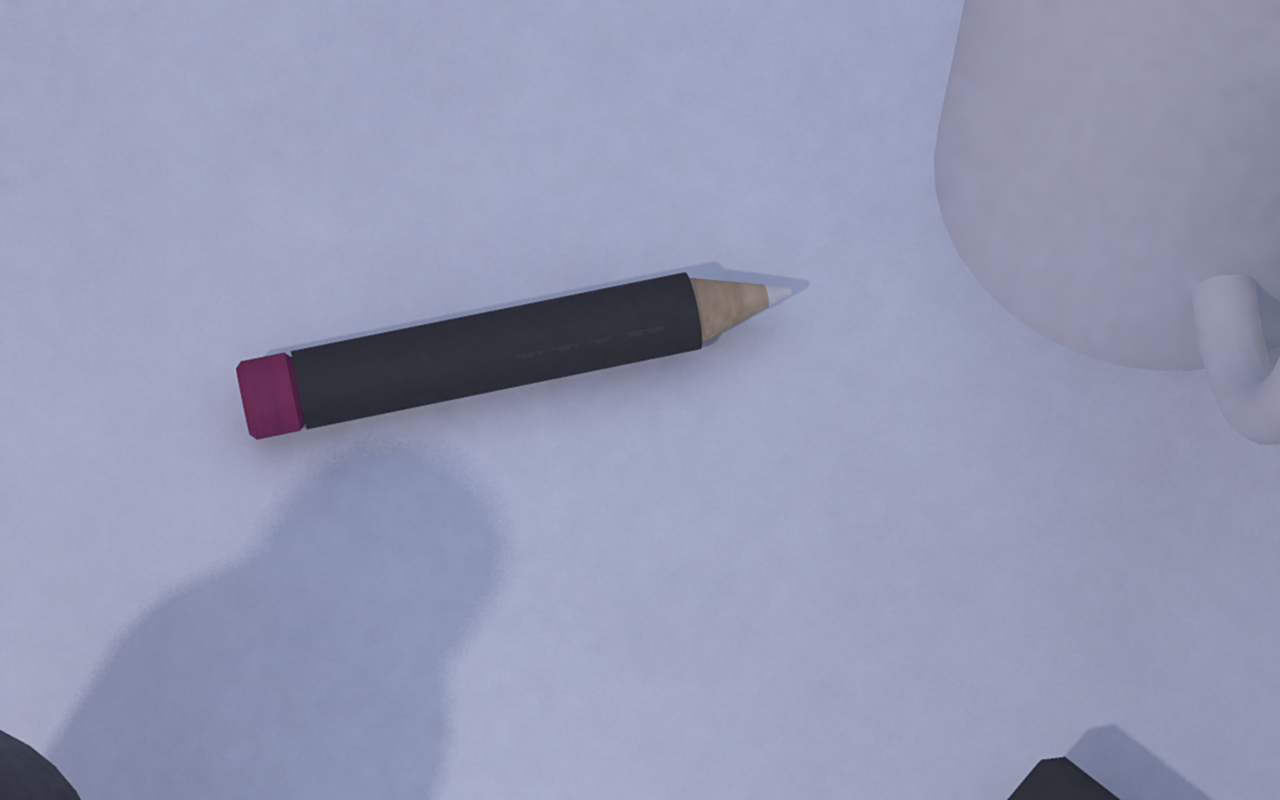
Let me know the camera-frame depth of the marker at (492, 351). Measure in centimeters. 45 centimeters
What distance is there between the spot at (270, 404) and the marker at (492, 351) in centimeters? 4 centimeters
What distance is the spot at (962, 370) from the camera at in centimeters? 46 centimeters
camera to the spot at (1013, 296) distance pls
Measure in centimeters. 46 centimeters
